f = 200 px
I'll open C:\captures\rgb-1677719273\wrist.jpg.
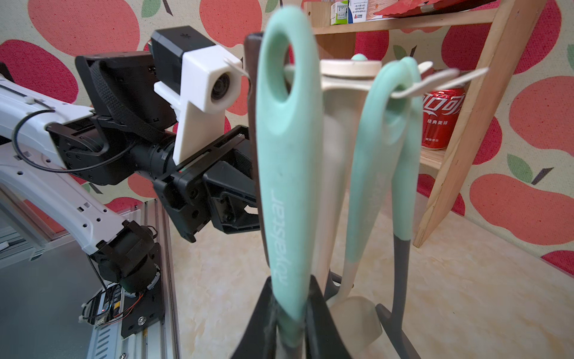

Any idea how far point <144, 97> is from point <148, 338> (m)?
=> 0.422m.
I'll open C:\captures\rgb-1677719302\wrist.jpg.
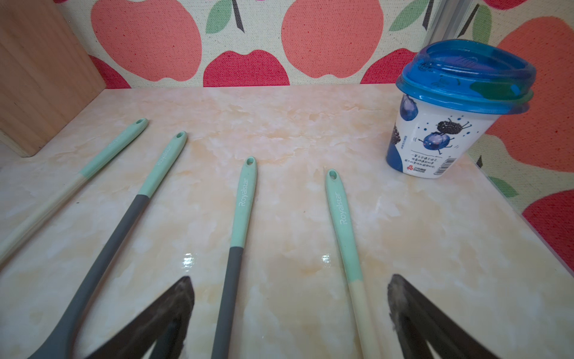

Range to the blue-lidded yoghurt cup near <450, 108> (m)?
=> 0.174m.
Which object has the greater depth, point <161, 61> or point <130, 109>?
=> Point <161, 61>.
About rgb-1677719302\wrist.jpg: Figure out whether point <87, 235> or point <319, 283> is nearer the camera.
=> Point <319, 283>.
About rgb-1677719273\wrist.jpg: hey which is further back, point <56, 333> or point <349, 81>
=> Point <56, 333>.
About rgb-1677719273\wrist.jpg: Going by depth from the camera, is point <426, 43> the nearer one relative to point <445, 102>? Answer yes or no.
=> No.
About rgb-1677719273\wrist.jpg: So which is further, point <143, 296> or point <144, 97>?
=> Point <143, 296>.
